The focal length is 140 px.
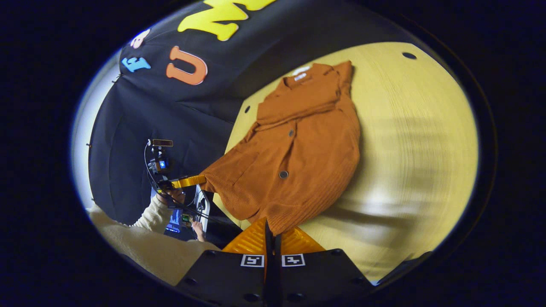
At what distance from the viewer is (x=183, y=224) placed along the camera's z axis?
0.37 metres

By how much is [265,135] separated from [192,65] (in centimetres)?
58.3

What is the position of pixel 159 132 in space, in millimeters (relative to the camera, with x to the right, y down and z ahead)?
(-851, -203, 738)

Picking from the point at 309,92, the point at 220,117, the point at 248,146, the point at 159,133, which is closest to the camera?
the point at 309,92

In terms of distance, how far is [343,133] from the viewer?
0.25m

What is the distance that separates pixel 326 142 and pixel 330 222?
0.18 m

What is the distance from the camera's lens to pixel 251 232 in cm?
9.9

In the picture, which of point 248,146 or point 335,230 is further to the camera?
point 248,146

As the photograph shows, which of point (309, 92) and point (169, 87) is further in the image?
point (169, 87)

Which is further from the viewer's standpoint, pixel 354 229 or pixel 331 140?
pixel 331 140

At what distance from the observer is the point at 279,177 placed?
333mm

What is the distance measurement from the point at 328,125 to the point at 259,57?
18.23 inches

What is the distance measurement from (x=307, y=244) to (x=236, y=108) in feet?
3.48

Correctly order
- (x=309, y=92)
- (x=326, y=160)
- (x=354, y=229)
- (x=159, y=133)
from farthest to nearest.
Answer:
1. (x=159, y=133)
2. (x=309, y=92)
3. (x=326, y=160)
4. (x=354, y=229)

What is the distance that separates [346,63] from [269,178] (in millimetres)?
440

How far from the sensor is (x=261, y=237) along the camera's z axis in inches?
3.66

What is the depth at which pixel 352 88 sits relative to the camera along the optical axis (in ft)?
0.85

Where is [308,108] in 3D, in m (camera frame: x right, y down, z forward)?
(0.091, -0.144, 0.330)

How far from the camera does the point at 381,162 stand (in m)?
0.18

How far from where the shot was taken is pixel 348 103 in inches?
9.64

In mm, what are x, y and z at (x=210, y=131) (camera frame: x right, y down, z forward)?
(-521, -241, 1023)

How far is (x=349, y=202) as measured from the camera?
0.664ft

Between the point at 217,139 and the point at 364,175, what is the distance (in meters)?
1.11
